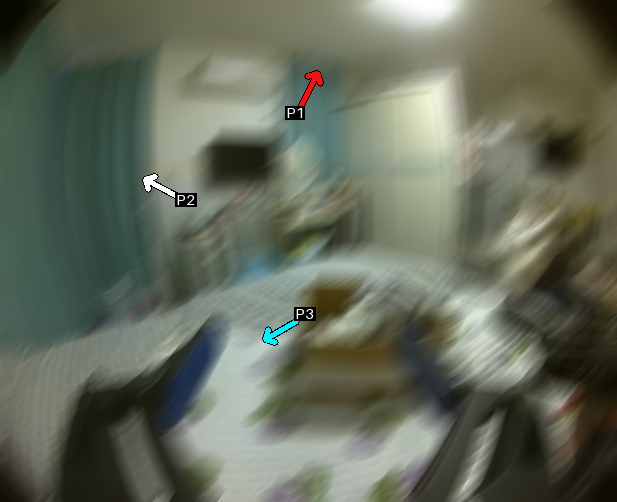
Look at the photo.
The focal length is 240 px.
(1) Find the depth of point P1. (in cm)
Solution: 218.7
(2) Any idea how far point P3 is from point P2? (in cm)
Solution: 183.6
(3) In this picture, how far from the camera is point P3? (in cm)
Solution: 40.3
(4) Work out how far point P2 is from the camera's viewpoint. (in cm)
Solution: 152.2
